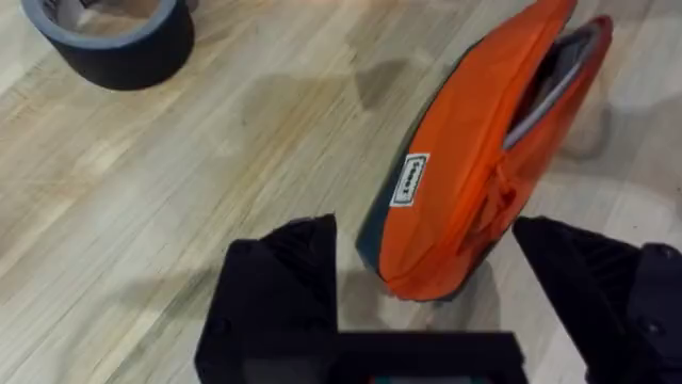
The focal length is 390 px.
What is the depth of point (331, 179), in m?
0.28
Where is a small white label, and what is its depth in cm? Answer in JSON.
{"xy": [416, 160], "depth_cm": 24.3}
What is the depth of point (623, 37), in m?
0.36
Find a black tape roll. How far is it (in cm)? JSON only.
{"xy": [131, 60], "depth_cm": 25.0}
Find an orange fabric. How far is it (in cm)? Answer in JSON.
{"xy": [476, 182], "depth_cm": 19.6}
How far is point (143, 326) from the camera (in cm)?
24.2
